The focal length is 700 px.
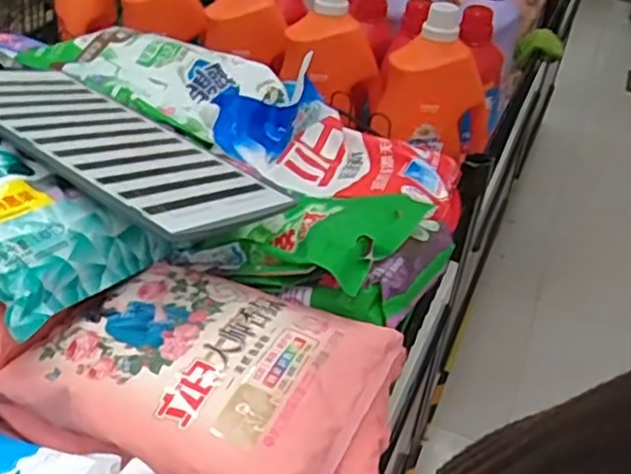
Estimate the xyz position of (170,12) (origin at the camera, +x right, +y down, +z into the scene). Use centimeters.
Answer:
(-27.7, -42.7, 132.5)

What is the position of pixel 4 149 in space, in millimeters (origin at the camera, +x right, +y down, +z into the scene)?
(-330, -93, 733)

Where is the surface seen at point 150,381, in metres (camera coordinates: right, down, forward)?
(-0.141, 0.123, 0.593)

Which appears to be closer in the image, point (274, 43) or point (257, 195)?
point (257, 195)

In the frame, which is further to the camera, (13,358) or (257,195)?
(257,195)

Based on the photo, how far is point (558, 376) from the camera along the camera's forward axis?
83.48 inches

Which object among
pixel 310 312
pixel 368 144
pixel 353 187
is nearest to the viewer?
pixel 310 312

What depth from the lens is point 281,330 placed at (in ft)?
2.19

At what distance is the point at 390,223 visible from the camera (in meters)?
0.77

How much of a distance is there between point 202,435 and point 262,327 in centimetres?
13.5

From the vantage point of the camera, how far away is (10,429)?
0.66m

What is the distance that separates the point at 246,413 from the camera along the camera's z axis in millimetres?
585

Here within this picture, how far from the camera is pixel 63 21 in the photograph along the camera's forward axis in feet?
4.46

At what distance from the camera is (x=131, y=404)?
1.897ft

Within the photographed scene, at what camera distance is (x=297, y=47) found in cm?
115.1

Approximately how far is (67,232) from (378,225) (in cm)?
32.3

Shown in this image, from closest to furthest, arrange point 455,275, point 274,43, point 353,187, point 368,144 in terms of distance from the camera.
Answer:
point 353,187 < point 368,144 < point 455,275 < point 274,43

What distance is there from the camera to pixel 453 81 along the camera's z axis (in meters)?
1.14

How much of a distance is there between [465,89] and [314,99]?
256mm

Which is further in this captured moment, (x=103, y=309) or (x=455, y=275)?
(x=455, y=275)

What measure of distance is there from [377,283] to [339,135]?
0.39m

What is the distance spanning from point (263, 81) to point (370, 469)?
630mm

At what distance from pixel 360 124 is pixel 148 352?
660 millimetres
